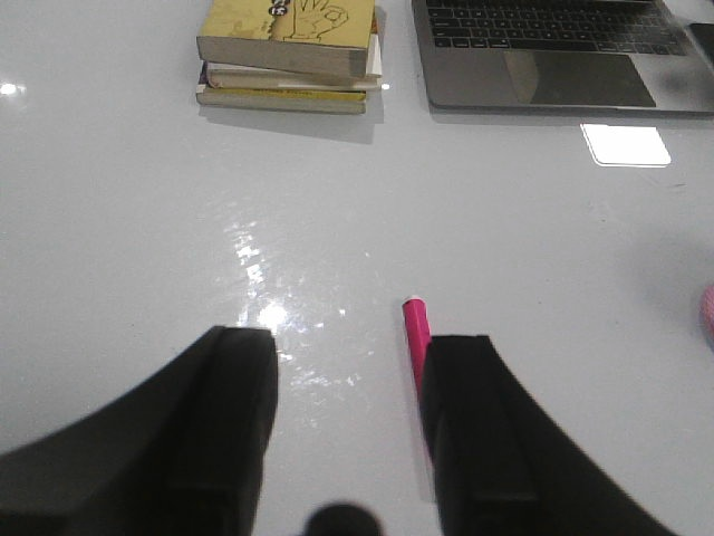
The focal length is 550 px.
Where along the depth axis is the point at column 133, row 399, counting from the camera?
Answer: 0.086 m
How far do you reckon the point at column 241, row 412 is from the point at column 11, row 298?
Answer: 0.351 m
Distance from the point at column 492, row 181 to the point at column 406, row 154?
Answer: 0.078 m
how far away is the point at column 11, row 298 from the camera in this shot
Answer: 0.369 m
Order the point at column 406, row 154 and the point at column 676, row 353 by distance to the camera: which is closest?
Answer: the point at column 676, row 353
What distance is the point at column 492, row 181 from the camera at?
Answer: 0.469 m
